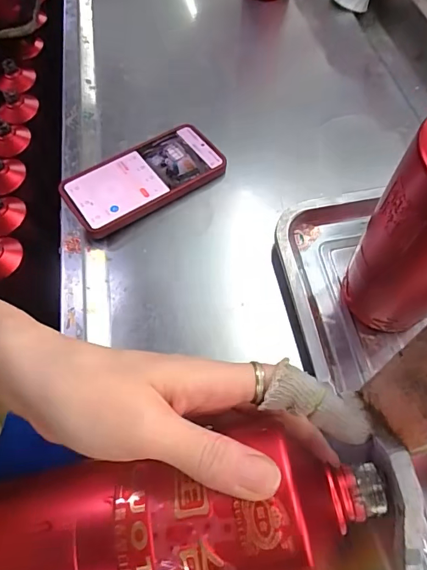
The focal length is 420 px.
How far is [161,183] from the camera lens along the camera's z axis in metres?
0.437

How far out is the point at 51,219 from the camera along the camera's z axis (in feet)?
2.481

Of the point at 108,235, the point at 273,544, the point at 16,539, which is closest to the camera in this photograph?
the point at 273,544

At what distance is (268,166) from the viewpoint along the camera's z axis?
1.118 metres

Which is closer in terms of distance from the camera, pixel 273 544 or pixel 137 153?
pixel 273 544

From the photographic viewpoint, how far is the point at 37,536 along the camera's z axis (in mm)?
205

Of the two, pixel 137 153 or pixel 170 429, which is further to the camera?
pixel 137 153

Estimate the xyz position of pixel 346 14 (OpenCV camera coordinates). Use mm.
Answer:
(198, -404, 635)

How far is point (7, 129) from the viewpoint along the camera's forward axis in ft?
2.443

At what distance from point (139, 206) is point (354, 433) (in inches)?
11.82

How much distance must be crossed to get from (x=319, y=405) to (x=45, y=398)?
12.9 centimetres

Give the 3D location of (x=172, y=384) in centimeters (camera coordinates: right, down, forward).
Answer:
(-1.8, 4.4, 19.0)

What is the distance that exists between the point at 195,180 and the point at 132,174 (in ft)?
0.221

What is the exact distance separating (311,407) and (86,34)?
61.1cm

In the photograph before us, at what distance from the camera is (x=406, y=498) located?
19.2 centimetres

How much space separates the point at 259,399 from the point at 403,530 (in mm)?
85

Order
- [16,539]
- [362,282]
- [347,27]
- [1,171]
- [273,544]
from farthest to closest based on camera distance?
[1,171] > [347,27] > [362,282] > [16,539] > [273,544]

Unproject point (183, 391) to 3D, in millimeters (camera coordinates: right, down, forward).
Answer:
(-14, 48, 192)

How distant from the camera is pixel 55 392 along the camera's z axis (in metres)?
0.177

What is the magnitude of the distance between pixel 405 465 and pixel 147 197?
12.98 inches

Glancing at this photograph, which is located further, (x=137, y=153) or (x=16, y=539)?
(x=137, y=153)

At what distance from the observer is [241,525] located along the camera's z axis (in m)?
0.179

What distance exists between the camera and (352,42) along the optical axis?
637 millimetres
